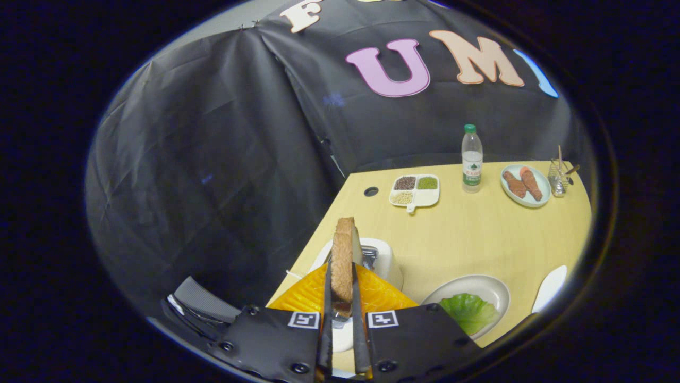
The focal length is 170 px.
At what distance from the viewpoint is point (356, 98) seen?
643 mm

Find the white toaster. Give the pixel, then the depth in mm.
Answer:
[383,261], 226 mm

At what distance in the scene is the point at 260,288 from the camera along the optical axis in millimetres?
722

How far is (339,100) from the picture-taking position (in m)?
0.670

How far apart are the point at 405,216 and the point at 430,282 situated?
0.791 ft

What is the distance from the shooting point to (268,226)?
74.1cm

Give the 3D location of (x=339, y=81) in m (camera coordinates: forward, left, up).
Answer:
(0.598, 0.025, 0.584)

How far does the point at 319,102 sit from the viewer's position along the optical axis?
0.687 m

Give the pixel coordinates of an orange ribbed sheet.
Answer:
(305, 295)

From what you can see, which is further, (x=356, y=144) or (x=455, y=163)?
(x=356, y=144)

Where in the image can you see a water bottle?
[472, 159]

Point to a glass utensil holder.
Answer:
(559,178)

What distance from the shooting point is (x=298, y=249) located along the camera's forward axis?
873mm

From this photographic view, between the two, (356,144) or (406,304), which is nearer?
(406,304)

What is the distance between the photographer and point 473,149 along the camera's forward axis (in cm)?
35.4

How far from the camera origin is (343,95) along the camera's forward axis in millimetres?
648

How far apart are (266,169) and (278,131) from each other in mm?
200

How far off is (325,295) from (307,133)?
806 millimetres

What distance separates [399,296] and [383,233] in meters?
0.397

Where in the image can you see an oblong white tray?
(550, 287)

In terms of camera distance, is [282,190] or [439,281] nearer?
[439,281]

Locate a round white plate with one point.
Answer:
[481,282]

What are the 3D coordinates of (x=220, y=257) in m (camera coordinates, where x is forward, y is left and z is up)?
(0.566, 0.536, -0.289)
